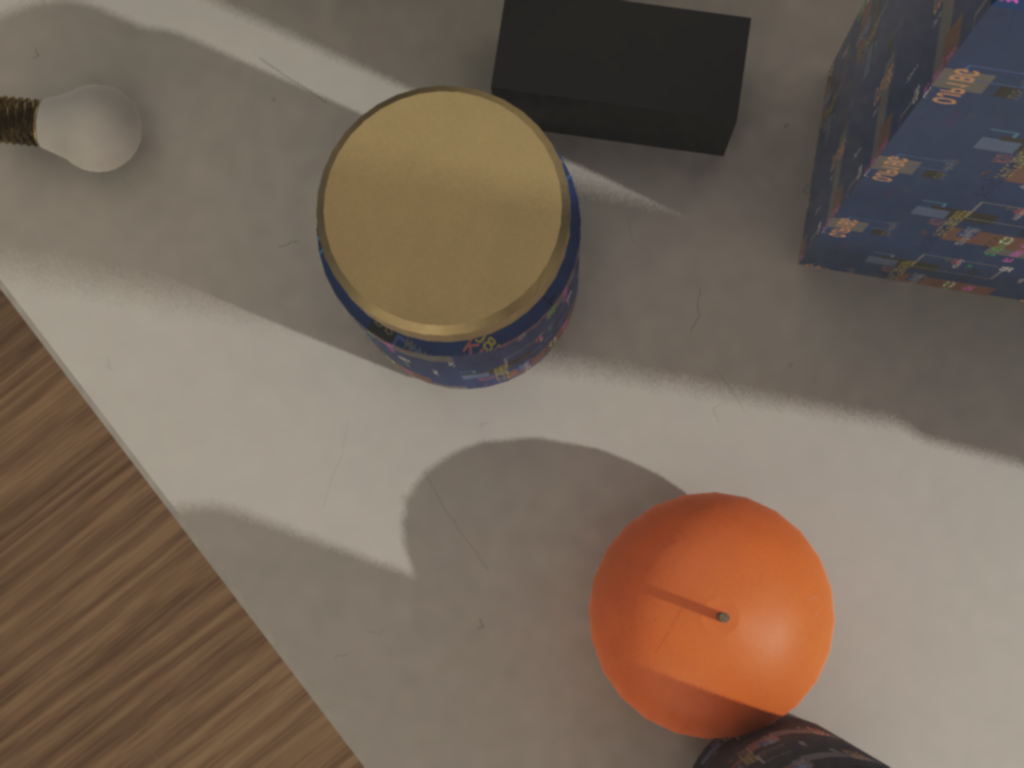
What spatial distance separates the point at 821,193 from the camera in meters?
0.451

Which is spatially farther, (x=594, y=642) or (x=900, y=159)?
(x=594, y=642)

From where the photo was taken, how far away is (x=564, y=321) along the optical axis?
0.456 meters

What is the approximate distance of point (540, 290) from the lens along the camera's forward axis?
1.269 ft

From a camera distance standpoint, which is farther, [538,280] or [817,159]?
[817,159]

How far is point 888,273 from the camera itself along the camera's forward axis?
47.0 centimetres

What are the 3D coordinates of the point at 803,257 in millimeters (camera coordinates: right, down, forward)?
(82, -36, 469)

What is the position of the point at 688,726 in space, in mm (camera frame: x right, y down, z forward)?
(45, 87, 424)

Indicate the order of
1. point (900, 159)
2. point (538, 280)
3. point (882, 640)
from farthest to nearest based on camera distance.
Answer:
1. point (882, 640)
2. point (538, 280)
3. point (900, 159)

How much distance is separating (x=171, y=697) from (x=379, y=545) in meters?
0.846

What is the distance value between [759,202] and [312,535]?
0.161 meters

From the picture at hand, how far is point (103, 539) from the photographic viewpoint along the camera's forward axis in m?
1.284

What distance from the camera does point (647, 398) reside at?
477 millimetres

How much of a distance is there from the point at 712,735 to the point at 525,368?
0.113m

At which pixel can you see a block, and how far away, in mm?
[624, 71], 450 mm

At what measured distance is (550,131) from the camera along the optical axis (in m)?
0.486

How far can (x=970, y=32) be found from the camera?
0.275 meters

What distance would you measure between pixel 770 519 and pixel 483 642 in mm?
94
